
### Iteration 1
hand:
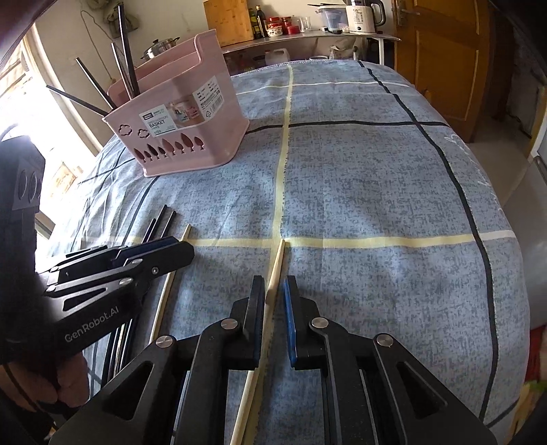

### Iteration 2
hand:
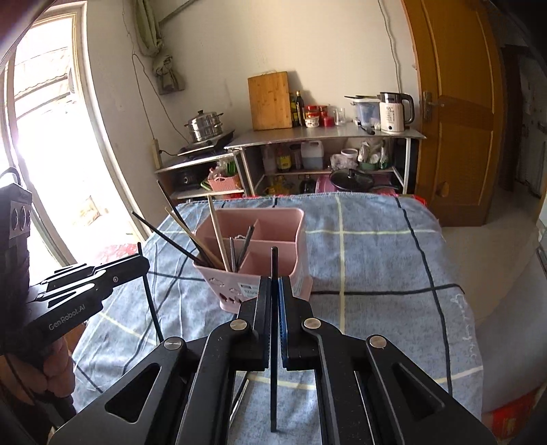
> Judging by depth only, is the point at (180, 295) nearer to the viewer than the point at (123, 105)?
Yes.
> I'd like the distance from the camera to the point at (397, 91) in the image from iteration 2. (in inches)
The point at (397, 91) in the image from iteration 2 sits about 42.6 in away.
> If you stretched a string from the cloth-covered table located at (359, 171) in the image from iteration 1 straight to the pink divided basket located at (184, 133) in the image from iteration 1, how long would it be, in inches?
It comes to 6.8 in.
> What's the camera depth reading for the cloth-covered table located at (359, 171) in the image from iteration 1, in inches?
Close to 6.4 in.
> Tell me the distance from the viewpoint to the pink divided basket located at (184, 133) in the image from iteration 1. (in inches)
Looks like 7.4 in.
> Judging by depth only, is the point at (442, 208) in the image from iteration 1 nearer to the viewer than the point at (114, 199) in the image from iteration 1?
Yes.
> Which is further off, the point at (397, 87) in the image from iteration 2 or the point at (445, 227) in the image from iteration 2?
The point at (445, 227) in the image from iteration 2 is further.
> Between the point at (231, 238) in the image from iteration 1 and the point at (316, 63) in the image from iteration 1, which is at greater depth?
Probably the point at (316, 63) in the image from iteration 1.
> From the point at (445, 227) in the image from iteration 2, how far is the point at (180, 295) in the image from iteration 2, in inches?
Around 71.0 in, point to point.
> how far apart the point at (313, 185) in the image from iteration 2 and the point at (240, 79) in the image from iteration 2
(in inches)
The distance is about 40.4 in.
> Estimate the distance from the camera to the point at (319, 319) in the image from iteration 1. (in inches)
I'd say 3.2 in.
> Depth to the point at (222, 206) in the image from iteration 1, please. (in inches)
I'd estimate 7.1 in.
